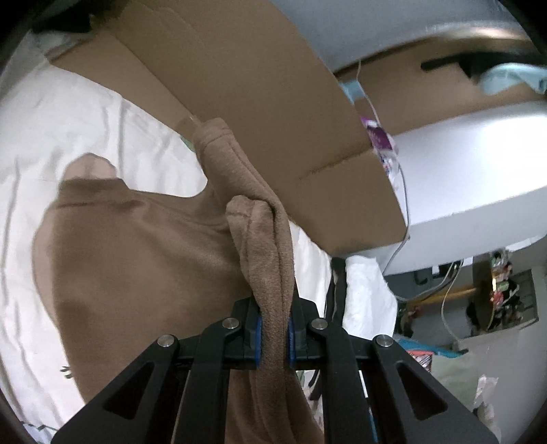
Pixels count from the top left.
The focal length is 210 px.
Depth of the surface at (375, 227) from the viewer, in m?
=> 0.356 m
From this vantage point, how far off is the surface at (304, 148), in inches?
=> 11.6 in
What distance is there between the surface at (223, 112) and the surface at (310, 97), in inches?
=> 5.3 in
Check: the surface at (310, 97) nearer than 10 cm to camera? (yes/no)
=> No
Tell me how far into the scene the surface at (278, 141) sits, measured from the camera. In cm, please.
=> 29.6 cm
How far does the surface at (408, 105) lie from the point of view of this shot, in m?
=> 0.408 m
